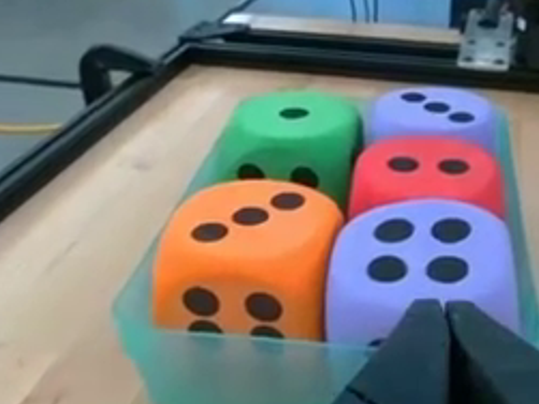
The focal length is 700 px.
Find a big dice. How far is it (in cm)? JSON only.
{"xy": [411, 166], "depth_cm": 37.7}
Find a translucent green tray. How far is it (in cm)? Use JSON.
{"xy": [245, 385], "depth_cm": 30.2}
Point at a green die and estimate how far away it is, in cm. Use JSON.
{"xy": [293, 132], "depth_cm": 41.5}
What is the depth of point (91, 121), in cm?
58.1
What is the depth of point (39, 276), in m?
0.424
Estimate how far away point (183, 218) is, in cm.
33.1
